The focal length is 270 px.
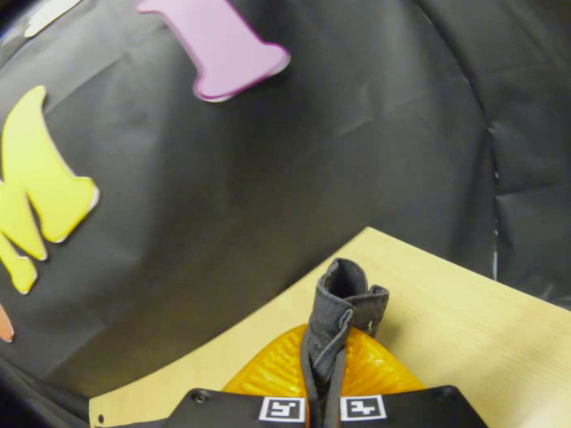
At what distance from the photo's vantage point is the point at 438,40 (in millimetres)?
364

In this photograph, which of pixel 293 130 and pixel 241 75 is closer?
pixel 241 75

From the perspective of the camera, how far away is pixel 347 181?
1.510 ft

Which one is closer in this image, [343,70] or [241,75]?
[241,75]

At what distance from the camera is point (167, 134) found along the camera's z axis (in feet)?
1.070

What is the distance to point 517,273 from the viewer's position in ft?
1.793

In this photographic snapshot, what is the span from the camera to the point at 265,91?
0.359m

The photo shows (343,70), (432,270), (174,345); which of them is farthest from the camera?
(174,345)

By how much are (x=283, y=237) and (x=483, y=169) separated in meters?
0.499

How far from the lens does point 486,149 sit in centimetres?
46.9

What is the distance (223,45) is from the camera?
30.4 cm

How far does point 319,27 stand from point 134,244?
1.663ft

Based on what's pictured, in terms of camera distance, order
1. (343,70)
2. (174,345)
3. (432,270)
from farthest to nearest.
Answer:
(174,345) > (343,70) > (432,270)

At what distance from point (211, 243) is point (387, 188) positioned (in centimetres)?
34.2

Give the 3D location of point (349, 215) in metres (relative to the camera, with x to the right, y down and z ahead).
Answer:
(0.121, 0.003, 0.487)

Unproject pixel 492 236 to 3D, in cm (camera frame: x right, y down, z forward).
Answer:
(58.3, 7.0, 57.3)

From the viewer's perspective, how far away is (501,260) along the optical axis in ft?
1.933

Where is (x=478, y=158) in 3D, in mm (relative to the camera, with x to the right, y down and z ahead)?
(434, -149, 467)

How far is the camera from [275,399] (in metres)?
0.063

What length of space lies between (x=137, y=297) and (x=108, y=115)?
32.7cm

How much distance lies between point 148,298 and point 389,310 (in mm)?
379

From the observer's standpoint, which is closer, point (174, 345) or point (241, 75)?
point (241, 75)

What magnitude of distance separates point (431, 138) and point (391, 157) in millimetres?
99
